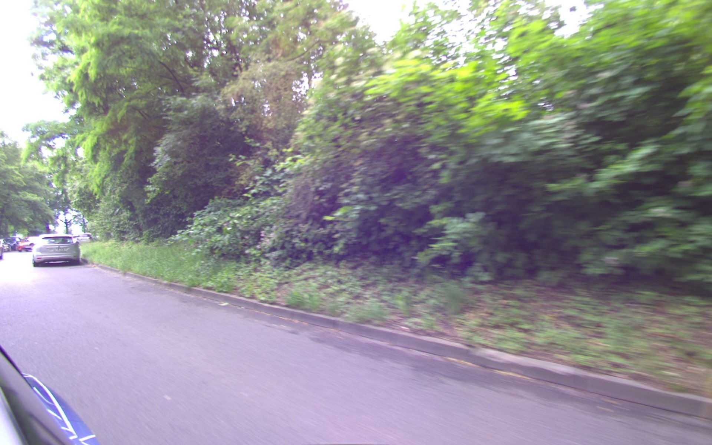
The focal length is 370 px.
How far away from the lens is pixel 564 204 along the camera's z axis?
4.88 metres

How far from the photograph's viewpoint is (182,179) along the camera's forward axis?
13.8 meters

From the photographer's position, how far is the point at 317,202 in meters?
7.68

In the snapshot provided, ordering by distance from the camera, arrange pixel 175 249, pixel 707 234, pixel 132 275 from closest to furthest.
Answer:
1. pixel 707 234
2. pixel 132 275
3. pixel 175 249

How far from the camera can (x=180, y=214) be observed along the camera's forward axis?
14.9 meters

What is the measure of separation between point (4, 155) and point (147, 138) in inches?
1337

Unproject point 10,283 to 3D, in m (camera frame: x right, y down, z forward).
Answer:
(-10.03, 1.78, 10.90)

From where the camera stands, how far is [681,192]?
186 inches

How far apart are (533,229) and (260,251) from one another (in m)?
6.06

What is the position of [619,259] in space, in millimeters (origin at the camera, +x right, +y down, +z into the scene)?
(3109, 428, 4272)

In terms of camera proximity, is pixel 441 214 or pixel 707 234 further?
pixel 441 214

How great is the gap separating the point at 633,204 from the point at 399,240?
3.50 m

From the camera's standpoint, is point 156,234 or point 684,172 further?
point 156,234

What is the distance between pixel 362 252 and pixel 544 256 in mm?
3336

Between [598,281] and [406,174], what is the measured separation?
4195 millimetres

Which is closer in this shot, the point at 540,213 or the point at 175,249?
the point at 540,213

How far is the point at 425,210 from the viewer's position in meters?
6.07

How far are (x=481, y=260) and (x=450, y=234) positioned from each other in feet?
1.92

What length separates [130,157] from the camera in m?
13.8

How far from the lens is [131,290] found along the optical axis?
30.5 ft

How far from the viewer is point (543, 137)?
15.4ft

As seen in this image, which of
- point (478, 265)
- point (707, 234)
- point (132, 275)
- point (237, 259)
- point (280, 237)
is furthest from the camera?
point (132, 275)

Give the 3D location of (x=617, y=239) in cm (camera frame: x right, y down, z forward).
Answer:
(314, 20, 436)
